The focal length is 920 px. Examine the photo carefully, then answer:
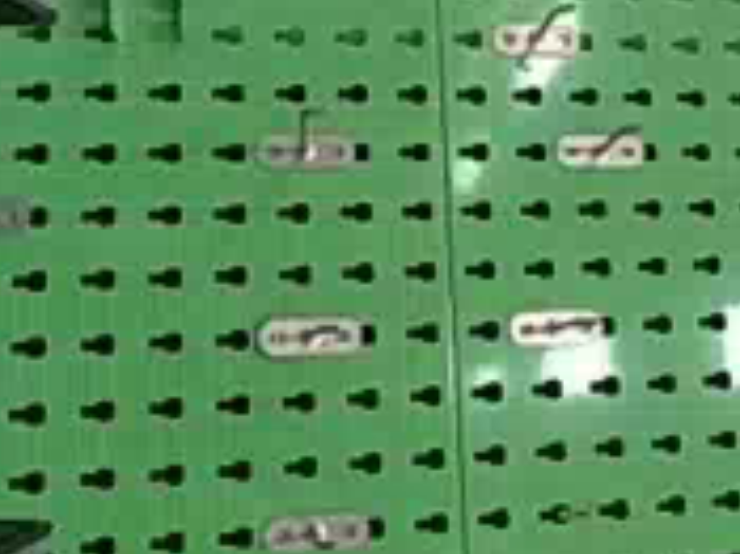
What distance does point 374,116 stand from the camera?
2.494ft

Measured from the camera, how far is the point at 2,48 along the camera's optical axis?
0.738 metres

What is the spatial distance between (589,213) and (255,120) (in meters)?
0.292

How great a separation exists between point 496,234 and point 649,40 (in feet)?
0.757

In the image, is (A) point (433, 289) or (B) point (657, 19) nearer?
(A) point (433, 289)

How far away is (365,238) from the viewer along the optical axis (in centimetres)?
74.3

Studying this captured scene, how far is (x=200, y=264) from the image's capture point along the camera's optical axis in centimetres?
72.8

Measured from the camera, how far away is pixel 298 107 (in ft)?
2.476

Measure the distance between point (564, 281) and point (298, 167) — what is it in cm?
23.9

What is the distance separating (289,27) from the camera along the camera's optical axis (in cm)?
76.3

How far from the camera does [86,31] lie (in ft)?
2.451

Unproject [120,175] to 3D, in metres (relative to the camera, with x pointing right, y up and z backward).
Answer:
(-0.192, 0.080, -0.732)

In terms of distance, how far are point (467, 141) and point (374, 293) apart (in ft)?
0.498

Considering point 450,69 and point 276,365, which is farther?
point 450,69

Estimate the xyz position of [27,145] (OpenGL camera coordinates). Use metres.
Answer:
(-0.262, 0.101, -0.729)

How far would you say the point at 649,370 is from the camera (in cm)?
74.9

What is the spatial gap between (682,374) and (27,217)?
54.0cm

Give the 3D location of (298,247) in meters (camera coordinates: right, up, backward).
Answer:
(-0.055, 0.024, -0.737)

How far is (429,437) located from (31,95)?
41.6cm

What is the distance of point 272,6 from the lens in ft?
2.507
